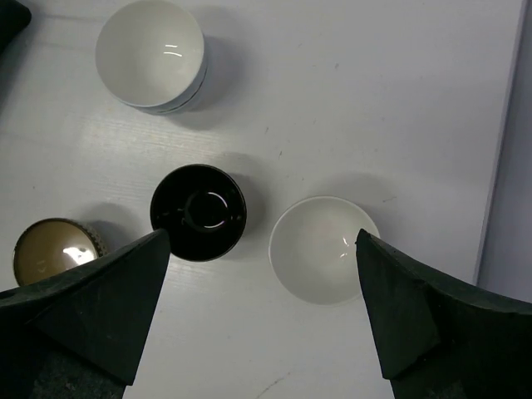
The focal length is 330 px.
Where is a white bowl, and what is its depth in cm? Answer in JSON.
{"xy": [312, 247], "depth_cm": 39.2}
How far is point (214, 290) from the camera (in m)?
0.436
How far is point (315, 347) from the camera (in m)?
0.431
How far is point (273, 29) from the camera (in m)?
0.416
